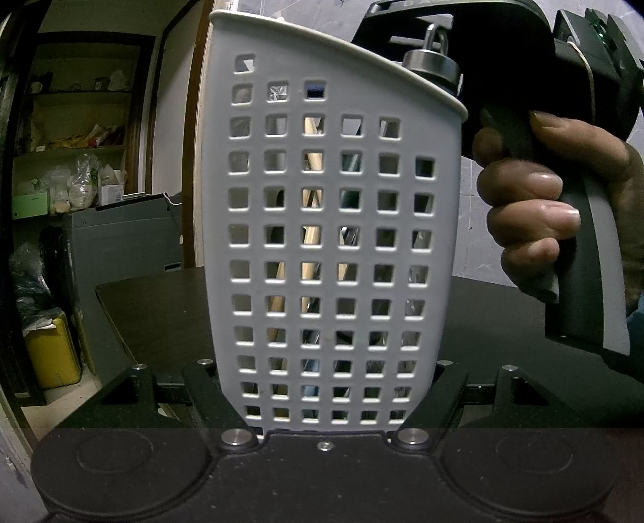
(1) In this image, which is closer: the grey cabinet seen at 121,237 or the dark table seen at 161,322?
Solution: Looks like the dark table.
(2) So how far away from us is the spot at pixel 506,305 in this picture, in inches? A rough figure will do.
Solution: It's 13 inches away.
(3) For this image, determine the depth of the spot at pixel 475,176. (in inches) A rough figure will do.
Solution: Depth: 18 inches.
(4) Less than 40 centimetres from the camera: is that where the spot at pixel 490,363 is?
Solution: Yes
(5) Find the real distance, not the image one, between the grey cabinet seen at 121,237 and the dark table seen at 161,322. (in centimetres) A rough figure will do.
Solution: approx 83 centimetres
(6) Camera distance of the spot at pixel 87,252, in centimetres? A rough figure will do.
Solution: Around 79 centimetres.
